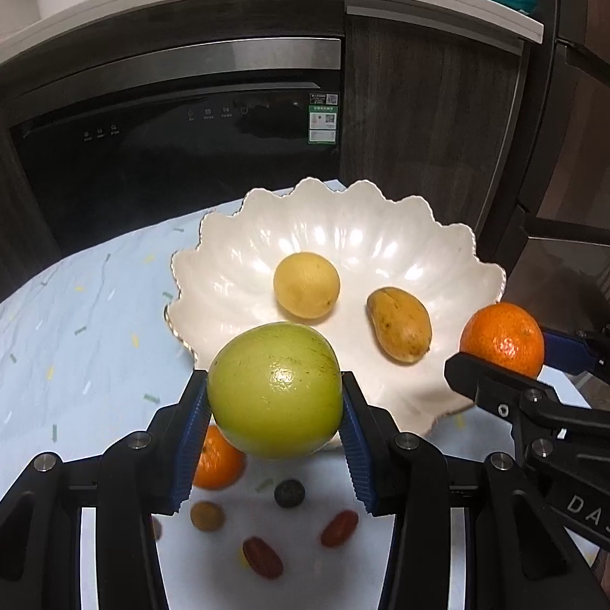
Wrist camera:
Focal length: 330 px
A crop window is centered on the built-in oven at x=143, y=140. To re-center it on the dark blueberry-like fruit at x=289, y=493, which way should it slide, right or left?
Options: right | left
right
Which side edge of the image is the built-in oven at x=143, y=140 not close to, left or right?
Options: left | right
right
